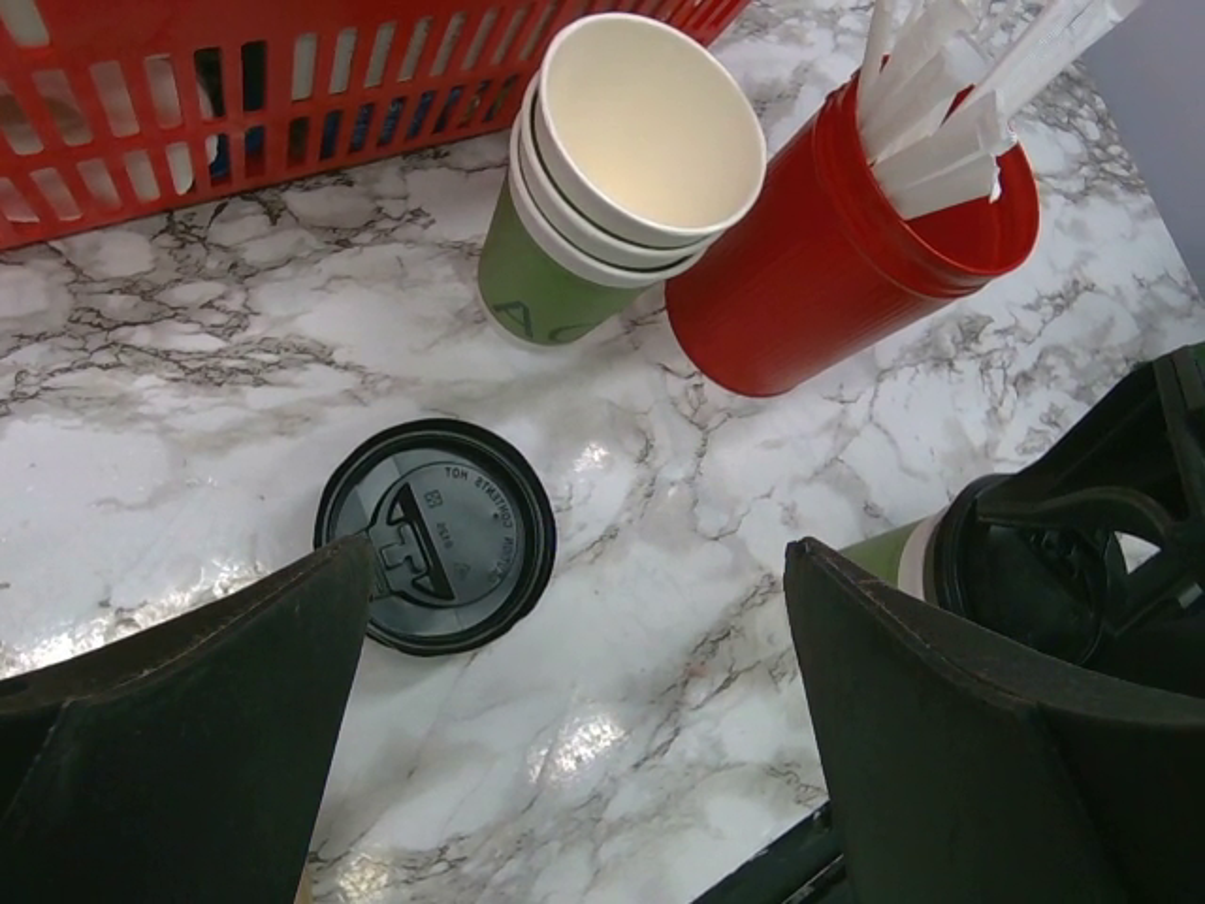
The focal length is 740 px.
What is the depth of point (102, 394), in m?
0.292
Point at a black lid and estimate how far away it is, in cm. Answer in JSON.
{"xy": [445, 498], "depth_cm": 30.1}
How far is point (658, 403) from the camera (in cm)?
39.9
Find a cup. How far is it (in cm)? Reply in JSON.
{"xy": [650, 142], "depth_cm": 26.2}
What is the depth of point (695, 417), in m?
0.406
